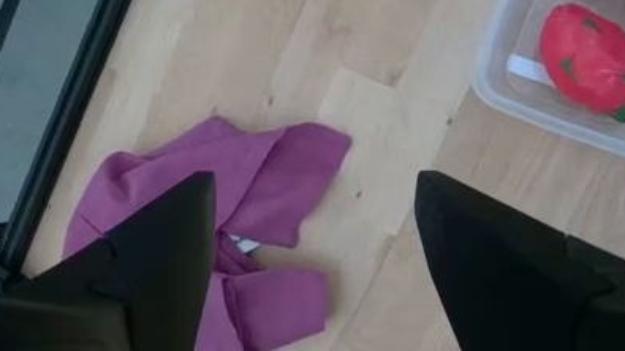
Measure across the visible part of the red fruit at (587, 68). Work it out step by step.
True span ≈ 5.1 cm
Edges: (571, 102), (611, 21)
Span in pixels = √((611 - 571)² + (102 - 21)²) = 90 px
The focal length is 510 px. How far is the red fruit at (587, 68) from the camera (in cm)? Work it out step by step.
Depth = focal length · true span / span in pixels = 510 · 5.1 / 90 = 28.9 cm
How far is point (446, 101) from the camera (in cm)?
36.7
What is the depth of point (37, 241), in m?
0.494
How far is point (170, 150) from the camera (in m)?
0.425
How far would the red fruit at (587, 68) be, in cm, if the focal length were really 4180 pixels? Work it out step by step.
Depth = focal length · true span / span in pixels = 4180 · 5.1 / 90 = 236.9 cm
